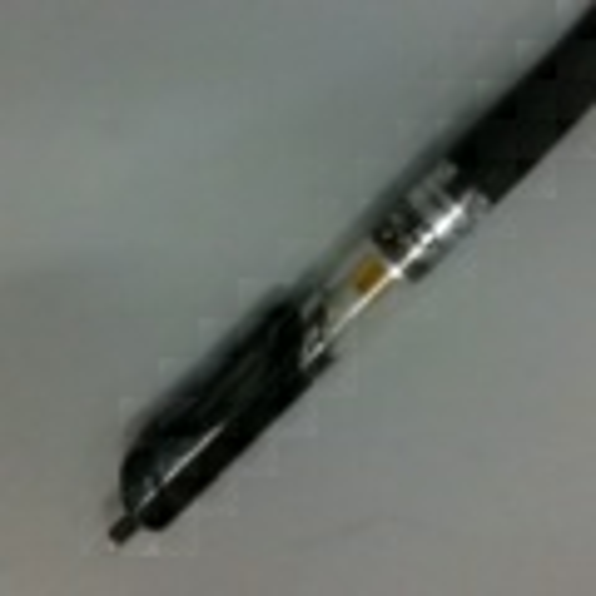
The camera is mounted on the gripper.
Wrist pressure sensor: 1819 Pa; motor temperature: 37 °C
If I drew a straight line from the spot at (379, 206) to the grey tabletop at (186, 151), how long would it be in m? 0.035 m
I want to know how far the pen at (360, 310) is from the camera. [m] 0.130 m
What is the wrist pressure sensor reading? The wrist pressure sensor reads 1819 Pa.
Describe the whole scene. A dark pen-like object lies diagonally across a plain grey surface, running out of view at the upper right. It has a clear section in the middle with a small yellowish part inside. The picture is blurry and nothing else stands out around it.
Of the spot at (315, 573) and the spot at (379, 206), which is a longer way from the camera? the spot at (315, 573)
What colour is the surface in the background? Grey
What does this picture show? It shows a blurry close-up of a black pen-like object with a clear middle section on a plain surface.
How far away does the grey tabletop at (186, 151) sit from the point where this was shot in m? 0.129 m
